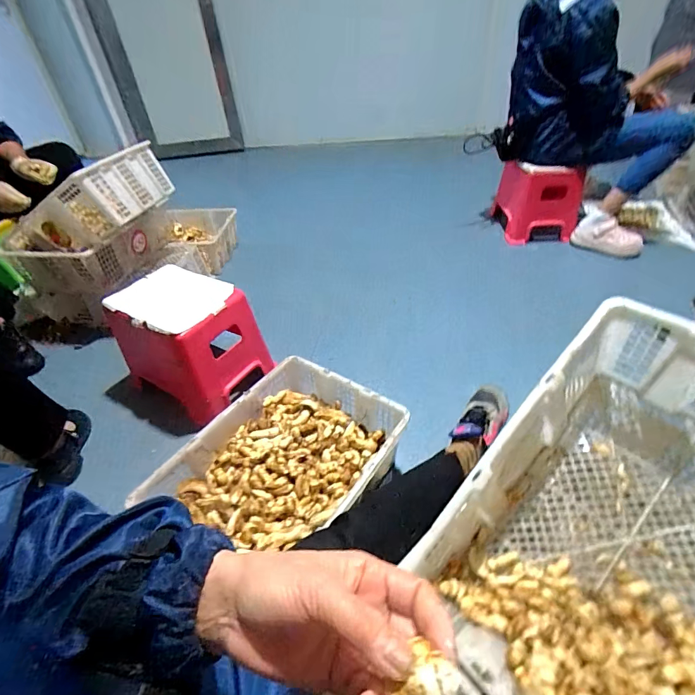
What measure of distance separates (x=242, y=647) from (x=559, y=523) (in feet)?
1.660

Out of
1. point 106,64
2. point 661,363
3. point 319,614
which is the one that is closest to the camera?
point 319,614

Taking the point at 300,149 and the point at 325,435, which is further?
the point at 300,149

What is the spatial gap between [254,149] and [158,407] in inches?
74.26

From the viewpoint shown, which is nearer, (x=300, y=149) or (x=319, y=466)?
(x=319, y=466)

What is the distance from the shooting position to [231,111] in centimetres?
228.3

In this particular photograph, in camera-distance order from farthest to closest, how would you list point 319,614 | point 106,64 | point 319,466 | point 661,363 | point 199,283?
1. point 106,64
2. point 199,283
3. point 319,466
4. point 661,363
5. point 319,614

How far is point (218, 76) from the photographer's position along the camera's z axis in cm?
218.3

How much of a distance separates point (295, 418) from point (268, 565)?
704mm

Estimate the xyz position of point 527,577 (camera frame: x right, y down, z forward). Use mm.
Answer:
(245, 313, 533)

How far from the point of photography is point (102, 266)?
1164 mm

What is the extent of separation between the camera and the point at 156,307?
3.083 feet

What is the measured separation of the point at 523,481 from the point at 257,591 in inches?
19.82

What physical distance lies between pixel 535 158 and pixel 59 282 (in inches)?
67.63

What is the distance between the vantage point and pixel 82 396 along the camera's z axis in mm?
1131

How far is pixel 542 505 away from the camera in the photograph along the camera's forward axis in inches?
22.78

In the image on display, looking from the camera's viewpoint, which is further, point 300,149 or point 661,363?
point 300,149

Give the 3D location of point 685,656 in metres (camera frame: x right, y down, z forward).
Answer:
(0.363, 0.332, 0.422)

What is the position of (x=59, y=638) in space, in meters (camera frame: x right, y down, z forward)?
(-0.172, 0.175, 0.235)

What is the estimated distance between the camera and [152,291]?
0.986m

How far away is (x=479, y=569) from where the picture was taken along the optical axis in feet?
1.801

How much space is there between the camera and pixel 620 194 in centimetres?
140.8

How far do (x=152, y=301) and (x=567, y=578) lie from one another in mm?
977
